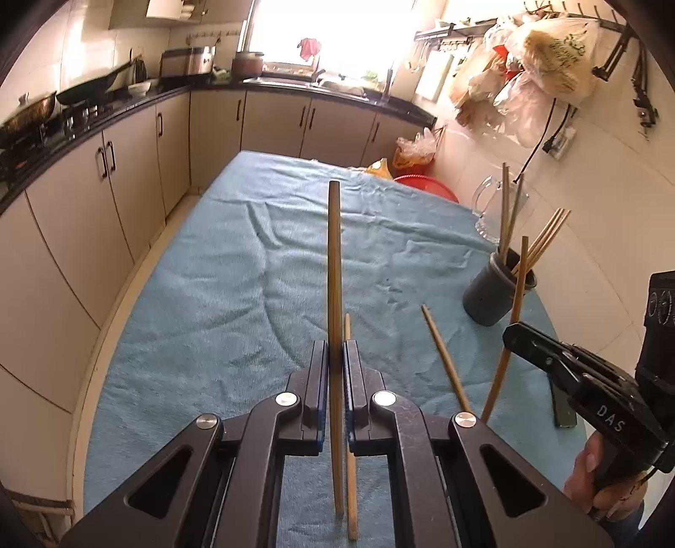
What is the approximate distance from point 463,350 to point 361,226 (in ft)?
0.833

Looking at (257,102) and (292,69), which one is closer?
(257,102)

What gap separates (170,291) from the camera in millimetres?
249

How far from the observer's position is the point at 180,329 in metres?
0.225

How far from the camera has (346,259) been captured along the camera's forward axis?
1.185ft

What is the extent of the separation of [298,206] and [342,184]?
148 millimetres

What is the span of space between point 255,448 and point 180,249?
31.0 cm

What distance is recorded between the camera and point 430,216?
0.525 metres

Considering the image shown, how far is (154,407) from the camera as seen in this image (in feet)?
0.546

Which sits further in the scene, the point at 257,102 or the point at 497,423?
the point at 257,102

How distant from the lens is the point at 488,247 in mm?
513

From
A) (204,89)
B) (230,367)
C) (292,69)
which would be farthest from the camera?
(292,69)

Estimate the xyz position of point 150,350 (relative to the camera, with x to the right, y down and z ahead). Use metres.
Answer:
(-0.180, 0.068, 0.199)

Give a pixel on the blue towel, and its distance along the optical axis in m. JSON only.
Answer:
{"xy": [236, 295], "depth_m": 0.274}

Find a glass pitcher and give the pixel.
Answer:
(490, 202)

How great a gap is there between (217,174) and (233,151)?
0.675 feet

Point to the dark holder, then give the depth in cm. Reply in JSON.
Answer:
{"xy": [490, 295], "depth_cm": 31.5}

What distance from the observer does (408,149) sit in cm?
116.3

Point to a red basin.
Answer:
[426, 188]

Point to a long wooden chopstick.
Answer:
(334,261)

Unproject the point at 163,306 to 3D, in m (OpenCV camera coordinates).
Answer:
(-0.186, 0.028, 0.234)

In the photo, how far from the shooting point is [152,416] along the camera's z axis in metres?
0.160
